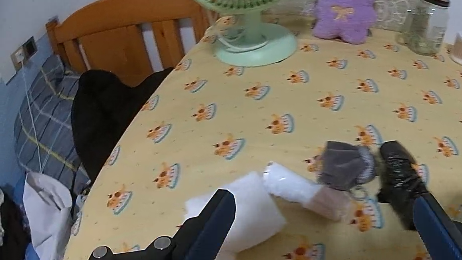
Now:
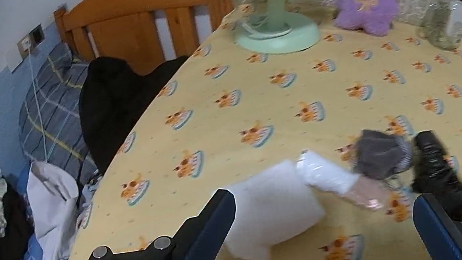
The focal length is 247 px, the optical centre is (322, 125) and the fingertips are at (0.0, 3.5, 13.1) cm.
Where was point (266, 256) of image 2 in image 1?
out of view
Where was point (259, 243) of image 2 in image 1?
[226, 249]
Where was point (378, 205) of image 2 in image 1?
[341, 215]
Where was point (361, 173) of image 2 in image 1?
[325, 184]
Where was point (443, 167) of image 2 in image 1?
[409, 176]
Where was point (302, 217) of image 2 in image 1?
[265, 226]
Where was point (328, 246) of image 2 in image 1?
[291, 254]
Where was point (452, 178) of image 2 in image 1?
[418, 188]
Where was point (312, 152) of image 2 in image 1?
[277, 164]
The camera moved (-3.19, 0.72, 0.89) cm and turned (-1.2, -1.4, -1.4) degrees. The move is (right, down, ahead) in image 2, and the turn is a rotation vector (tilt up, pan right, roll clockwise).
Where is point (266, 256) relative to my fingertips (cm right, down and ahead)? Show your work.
In image 1: out of view, so can't triangulate
Depth ≈ 17.8 cm
Right of the camera ≈ -4.6 cm
Down from the camera ≈ 10.8 cm
Offset = (right, down, depth) − fingertips = (-4.6, 10.8, 17.8) − (0.0, 3.5, 13.1) = (-4.6, 7.3, 4.7) cm
If I closed now, would that point be between the fingertips? no
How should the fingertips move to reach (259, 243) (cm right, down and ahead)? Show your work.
In image 1: (226, 249)
Lens distortion: too large to triangulate
Depth ≈ 18.0 cm
Right of the camera ≈ -5.2 cm
Down from the camera ≈ 9.6 cm
Offset = (right, down, depth) − fingertips = (-5.2, 9.6, 18.0) − (0.0, 3.5, 13.1) = (-5.2, 6.1, 4.9) cm
If I closed now, would that point be between the fingertips? no
